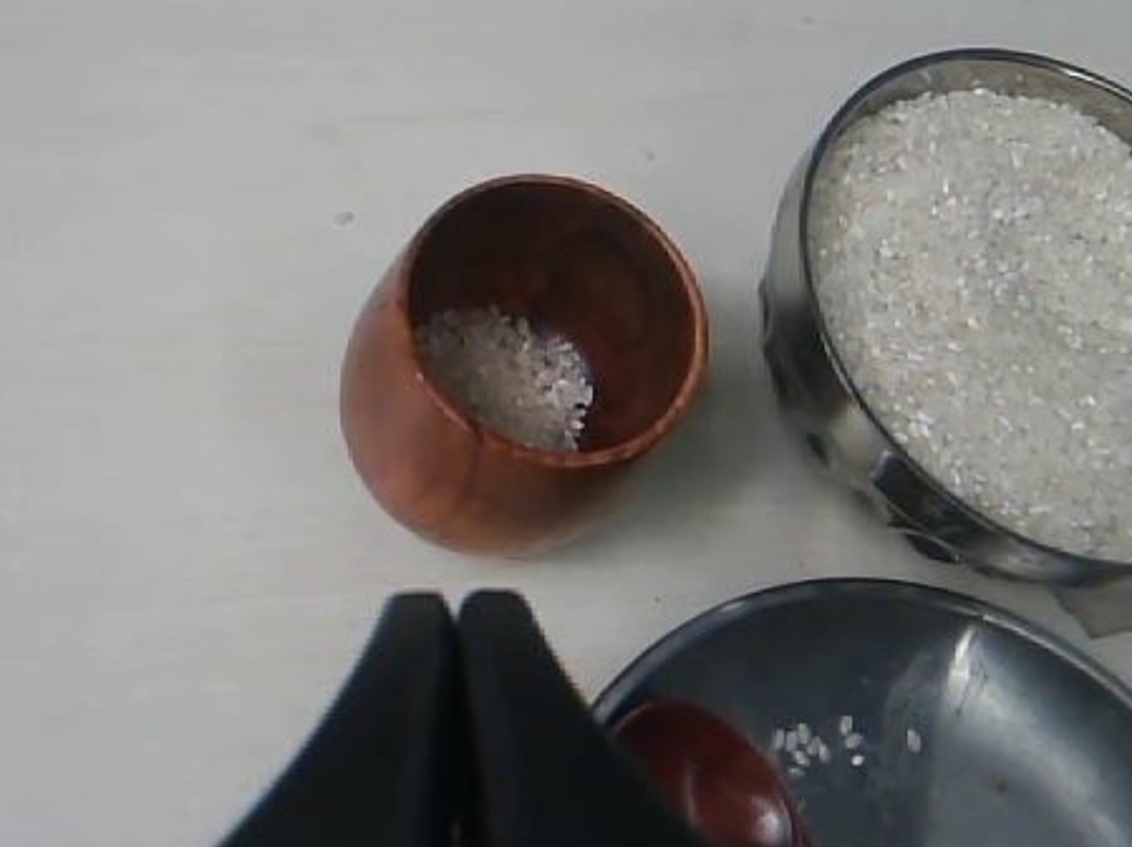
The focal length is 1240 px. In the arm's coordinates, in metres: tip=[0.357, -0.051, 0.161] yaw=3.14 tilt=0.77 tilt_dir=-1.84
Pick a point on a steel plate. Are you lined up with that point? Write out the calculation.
Steel plate: at (1029, 840)
Spot straight below the gripper: (251, 776)
Gap right in the picture ≈ 0.189 m
Gap up in the picture ≈ -0.012 m
Picture right, in the arm's axes = (cos(yaw), sin(yaw)) = (cos(3.14), sin(3.14)) = (-1.000, 0.002)
Picture up, in the arm's axes = (-sin(yaw), cos(yaw)) = (-0.002, -1.000)
Move = gap right × picture right + gap up × picture up = 0.189 × (-1.000, 0.002) + (-0.012) × (-0.002, -1.000) = (-0.189, 0.012) m
Goal = tip + move = (0.357, -0.051) + (-0.189, 0.012) = (0.168, -0.039) m
Length of the move = √((-0.189)² + 0.012²) = 0.189 m
Lined up (within 0.02 m)? 0.189 ≥ 0.02, so no
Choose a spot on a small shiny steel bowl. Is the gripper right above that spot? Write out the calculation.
Small shiny steel bowl: at (823, 402)
Spot straight below the gripper: (251, 776)
Gap right in the picture ≈ 0.119 m
Gap up in the picture ≈ 0.080 m
Picture right, in the arm's axes = (cos(yaw), sin(yaw)) = (cos(3.14), sin(3.14)) = (-1.000, 0.002)
Picture up, in the arm's axes = (-sin(yaw), cos(yaw)) = (-0.002, -1.000)
Move = gap right × picture right + gap up × picture up = 0.119 × (-1.000, 0.002) + 0.080 × (-0.002, -1.000) = (-0.119, -0.080) m
Goal = tip + move = (0.357, -0.051) + (-0.119, -0.080) = (0.238, -0.131) m
Length of the move = √((-0.119)² + (-0.080)²) = 0.143 m
Lined up (within 0.02 m)? 0.143 ≥ 0.02, so no
